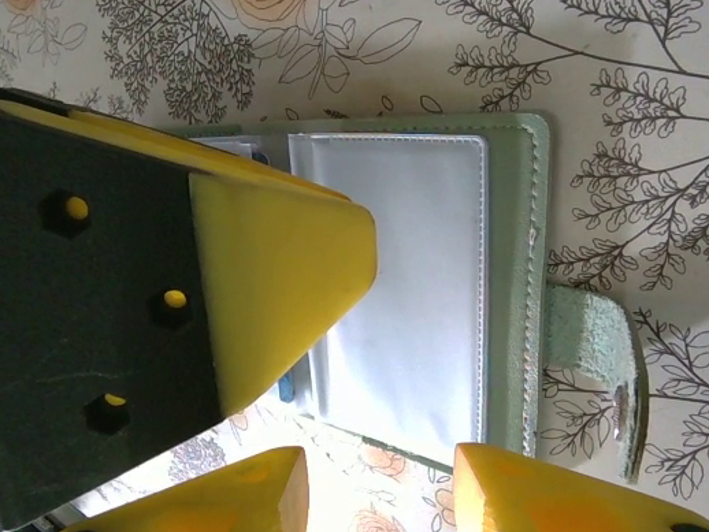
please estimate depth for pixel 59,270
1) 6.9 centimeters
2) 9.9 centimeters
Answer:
1)
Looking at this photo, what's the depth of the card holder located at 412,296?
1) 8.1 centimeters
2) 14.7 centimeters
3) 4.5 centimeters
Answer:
2)
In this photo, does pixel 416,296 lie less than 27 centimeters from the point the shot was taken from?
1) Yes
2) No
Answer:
1)
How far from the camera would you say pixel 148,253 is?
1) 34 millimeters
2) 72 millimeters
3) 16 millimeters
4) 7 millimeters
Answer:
2)
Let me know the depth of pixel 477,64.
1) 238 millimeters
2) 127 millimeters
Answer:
2)
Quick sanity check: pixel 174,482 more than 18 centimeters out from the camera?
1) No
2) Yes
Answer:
2)
